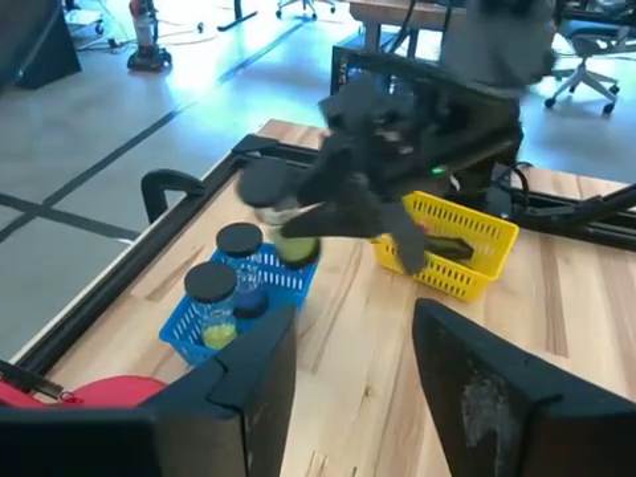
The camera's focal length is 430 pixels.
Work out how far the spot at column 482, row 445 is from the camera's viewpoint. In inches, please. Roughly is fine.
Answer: 3 inches
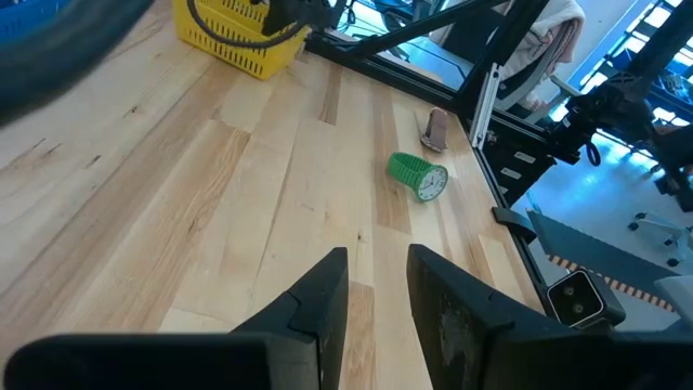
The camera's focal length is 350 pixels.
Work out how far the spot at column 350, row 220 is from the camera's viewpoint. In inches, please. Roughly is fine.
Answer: 13 inches
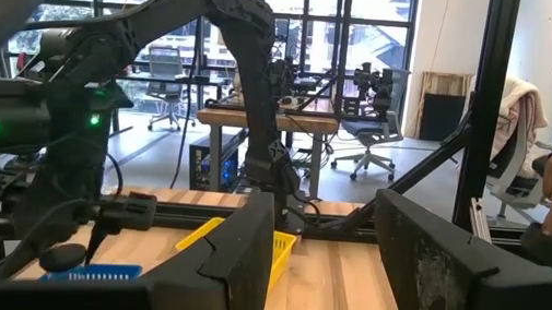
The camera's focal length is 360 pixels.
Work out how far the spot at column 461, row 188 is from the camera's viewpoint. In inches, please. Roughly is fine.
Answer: 24 inches
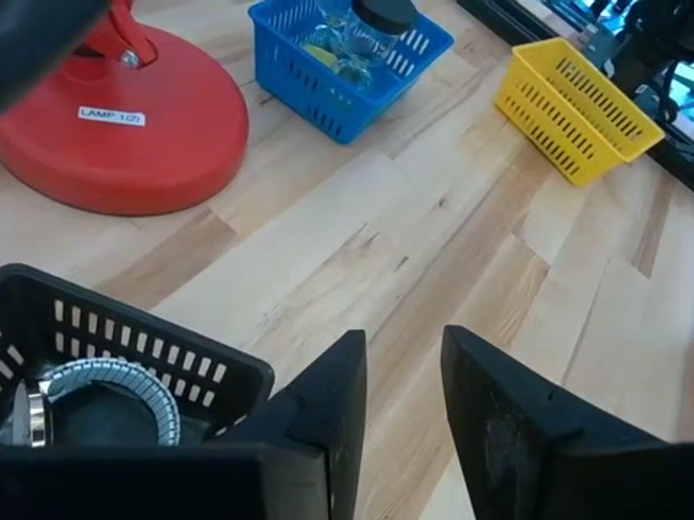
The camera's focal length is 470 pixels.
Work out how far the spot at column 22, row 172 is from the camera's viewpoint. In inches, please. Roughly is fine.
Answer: 10 inches
